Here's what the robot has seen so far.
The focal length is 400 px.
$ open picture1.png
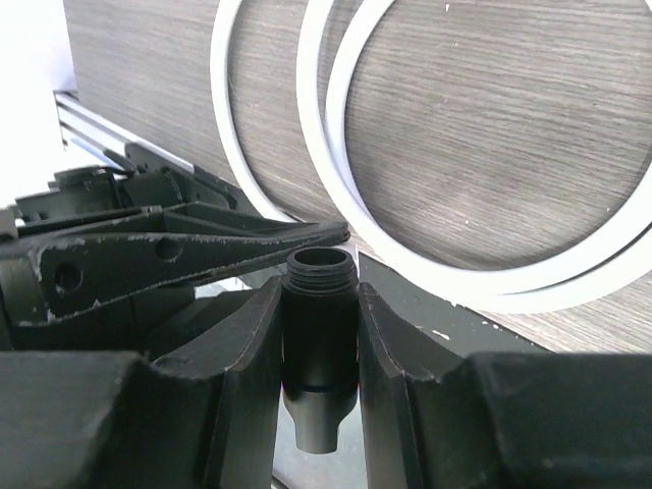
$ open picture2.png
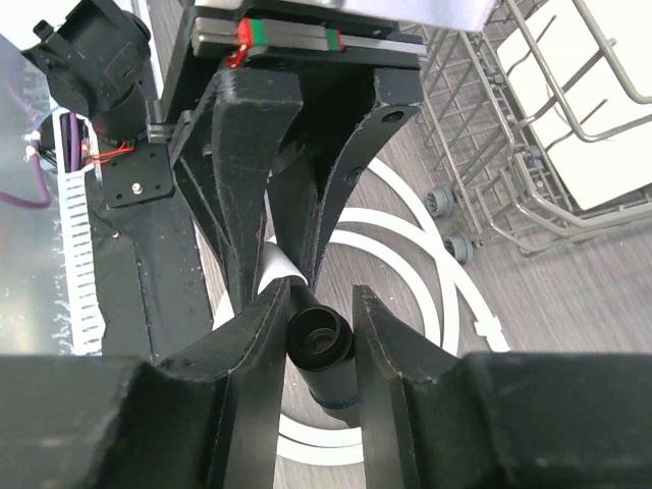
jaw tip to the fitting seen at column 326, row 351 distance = 2.7 cm
